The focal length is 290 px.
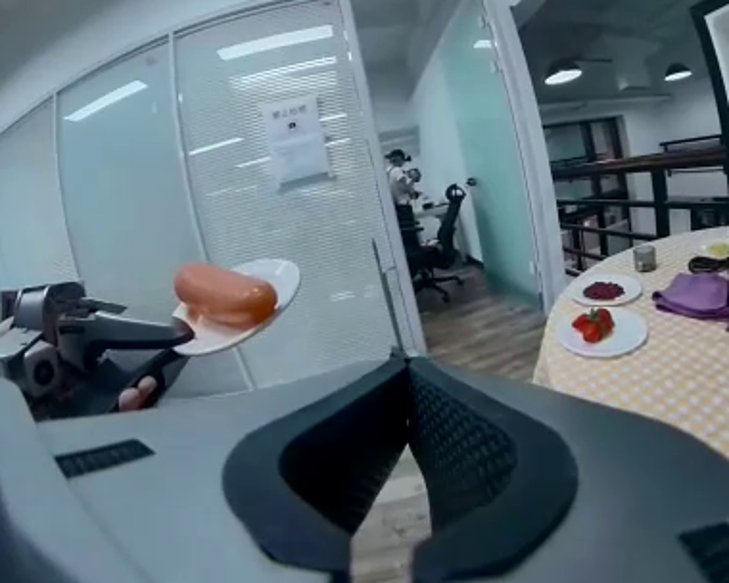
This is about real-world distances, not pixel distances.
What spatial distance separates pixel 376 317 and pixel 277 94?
133.5cm

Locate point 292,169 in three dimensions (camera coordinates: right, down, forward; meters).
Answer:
(-0.390, -0.618, 1.427)

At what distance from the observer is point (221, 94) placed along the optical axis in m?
1.305

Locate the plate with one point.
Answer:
(282, 279)

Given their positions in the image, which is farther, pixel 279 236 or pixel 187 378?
pixel 187 378

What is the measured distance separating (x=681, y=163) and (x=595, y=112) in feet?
11.983

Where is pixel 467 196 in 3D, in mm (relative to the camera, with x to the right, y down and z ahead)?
(926, -845, 2424)

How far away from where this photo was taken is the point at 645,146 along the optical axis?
2.708 metres

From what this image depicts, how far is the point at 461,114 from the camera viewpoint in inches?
76.36

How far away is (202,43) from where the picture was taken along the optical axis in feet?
3.966

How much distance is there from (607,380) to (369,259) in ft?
4.361

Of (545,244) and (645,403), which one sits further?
(545,244)

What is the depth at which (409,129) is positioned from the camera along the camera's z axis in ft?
9.852

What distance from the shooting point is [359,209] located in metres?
1.491

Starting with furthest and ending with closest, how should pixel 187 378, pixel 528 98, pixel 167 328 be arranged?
pixel 187 378
pixel 528 98
pixel 167 328

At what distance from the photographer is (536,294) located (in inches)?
69.57

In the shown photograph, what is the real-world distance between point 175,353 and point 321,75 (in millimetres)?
1573

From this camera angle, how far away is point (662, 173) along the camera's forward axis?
795 mm
